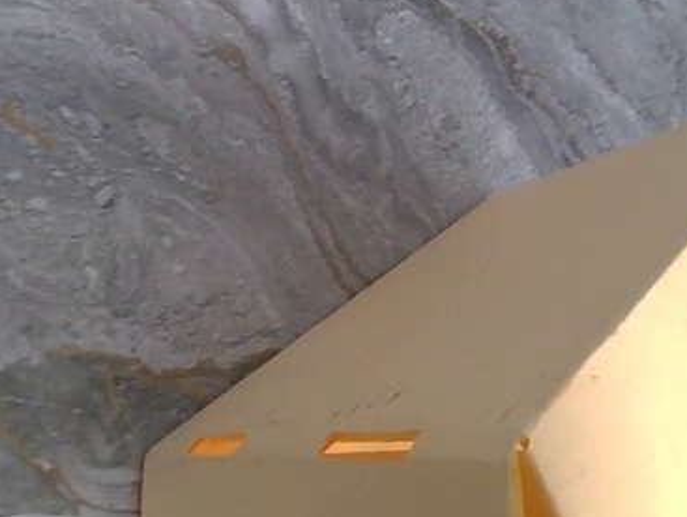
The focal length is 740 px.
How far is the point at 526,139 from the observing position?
10.98 inches

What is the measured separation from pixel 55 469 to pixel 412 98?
0.157m

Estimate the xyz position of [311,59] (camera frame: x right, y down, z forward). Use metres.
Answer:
(-0.010, -0.057, 0.216)

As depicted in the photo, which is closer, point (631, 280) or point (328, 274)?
point (631, 280)

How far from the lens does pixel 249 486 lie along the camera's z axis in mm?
125

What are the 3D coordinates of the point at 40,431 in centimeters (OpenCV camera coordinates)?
(-6.4, 3.6, 14.8)

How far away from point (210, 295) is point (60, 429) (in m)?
0.049

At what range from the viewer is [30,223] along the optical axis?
15.5 cm

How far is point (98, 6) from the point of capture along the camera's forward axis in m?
0.174

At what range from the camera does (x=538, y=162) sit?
0.281m

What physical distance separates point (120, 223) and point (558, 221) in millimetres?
103

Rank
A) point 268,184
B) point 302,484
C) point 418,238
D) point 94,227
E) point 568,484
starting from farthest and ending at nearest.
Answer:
point 418,238 → point 268,184 → point 94,227 → point 302,484 → point 568,484

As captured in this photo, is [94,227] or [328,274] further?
[328,274]

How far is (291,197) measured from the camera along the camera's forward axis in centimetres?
20.3

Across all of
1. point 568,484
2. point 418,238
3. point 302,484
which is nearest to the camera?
point 568,484

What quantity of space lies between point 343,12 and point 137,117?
81mm

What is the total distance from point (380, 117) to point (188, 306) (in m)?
0.091

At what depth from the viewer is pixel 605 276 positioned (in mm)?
129

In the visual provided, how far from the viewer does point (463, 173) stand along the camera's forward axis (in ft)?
0.826

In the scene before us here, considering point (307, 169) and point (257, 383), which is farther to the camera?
point (307, 169)

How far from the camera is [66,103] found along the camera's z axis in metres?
0.165

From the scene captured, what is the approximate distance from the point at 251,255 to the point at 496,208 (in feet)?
0.270

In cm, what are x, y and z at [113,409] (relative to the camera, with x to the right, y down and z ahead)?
(-5.2, 3.4, 15.9)
